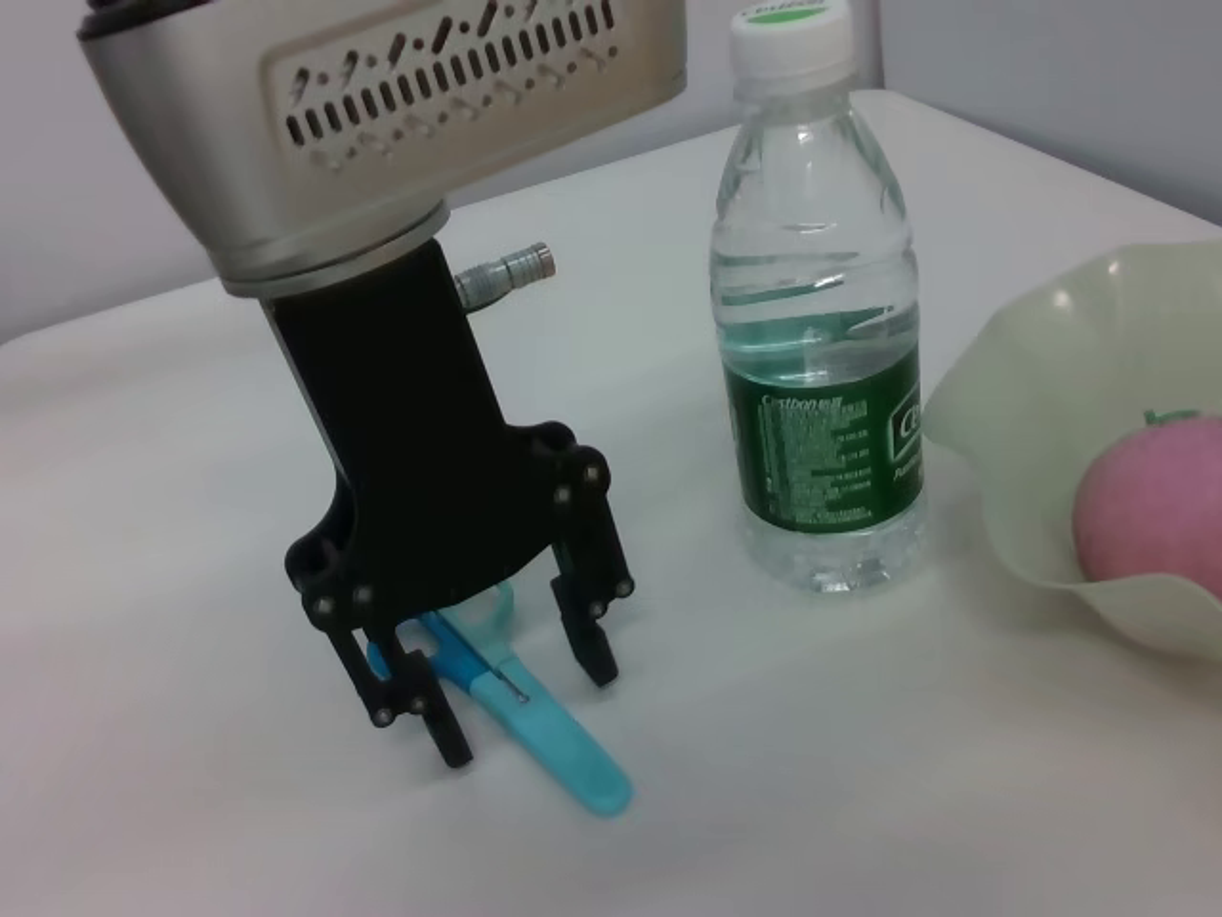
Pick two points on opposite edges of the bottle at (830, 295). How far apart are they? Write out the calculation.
Physical size ~ 5.8 cm
Edge pixels: (711, 302), (916, 291)
Size in pixels = sqrt((916 - 711)**2 + (302 - 291)**2) = 205 px
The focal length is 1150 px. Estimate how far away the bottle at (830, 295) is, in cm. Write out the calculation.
Depth = focal length * physical size / size in pixels = 1150 * 5.8 / 205 = 32.5 cm
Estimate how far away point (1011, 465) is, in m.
0.355
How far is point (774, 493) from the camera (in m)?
0.357
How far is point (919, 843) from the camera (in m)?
0.294
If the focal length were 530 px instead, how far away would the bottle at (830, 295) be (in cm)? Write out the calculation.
Depth = focal length * physical size / size in pixels = 530 * 5.8 / 205 = 15.0 cm
